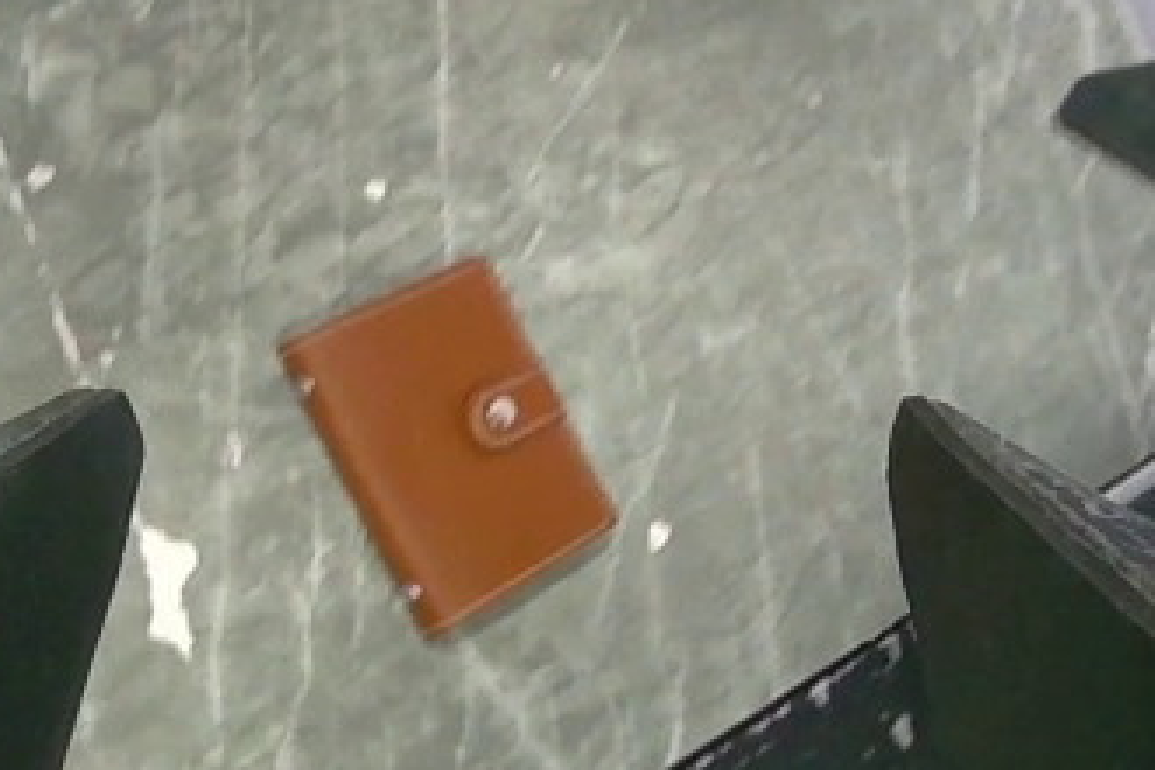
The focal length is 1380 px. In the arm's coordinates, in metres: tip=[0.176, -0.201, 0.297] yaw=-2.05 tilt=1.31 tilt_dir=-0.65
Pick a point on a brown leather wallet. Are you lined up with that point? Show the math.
Brown leather wallet: pixel (439, 414)
Going straight down, the gripper lands at: (27, 658)
Gap right in the picture ~ 0.114 m
Gap up in the picture ~ 0.083 m
Picture right, in the arm's axes = (cos(yaw), sin(yaw)) = (cos(-2.05), sin(-2.05)) = (-0.461, -0.887)
Picture up, in the arm's axes = (-sin(yaw), cos(yaw)) = (0.887, -0.461)
Move = gap right * picture right + gap up * picture up = 0.114 * (-0.461, -0.887) + 0.083 * (0.887, -0.461) = (0.021, -0.139) m
Target = tip + move = (0.176, -0.201) + (0.021, -0.139) = (0.197, -0.340) m
Distance to move = sqrt(0.021**2 + (-0.139)**2) = 0.141 m
Lined up (within 0.02 m)? 0.141 >= 0.02, so no
